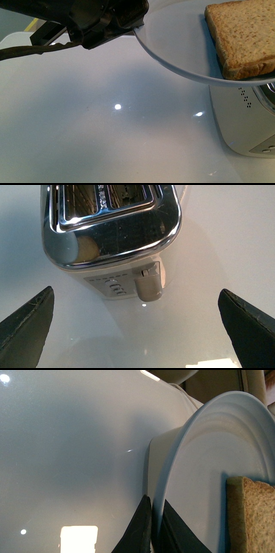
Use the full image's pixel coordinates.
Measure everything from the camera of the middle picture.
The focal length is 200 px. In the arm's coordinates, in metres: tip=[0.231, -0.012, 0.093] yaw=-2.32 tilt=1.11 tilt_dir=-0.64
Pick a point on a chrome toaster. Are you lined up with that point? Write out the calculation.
Chrome toaster: at (109, 227)
Spot straight below the gripper: (157, 351)
Offset right in the image ≈ -0.030 m
Offset up in the image ≈ 0.091 m
Image right, in the arm's axes = (cos(yaw), sin(yaw)) = (cos(-2.32), sin(-2.32)) = (-0.681, -0.732)
Image up, in the arm's axes = (-sin(yaw), cos(yaw)) = (0.732, -0.681)
Move = offset right × image right + offset up × image up = -0.030 × (-0.681, -0.732) + 0.091 × (0.732, -0.681) = (0.087, -0.040) m
Target = tip + move = (0.231, -0.012) + (0.087, -0.040) = (0.318, -0.052) m
Distance to move = √(0.087² + (-0.040)²) = 0.096 m
Lined up (within 0.02 m)? 0.096 ≥ 0.02, so no
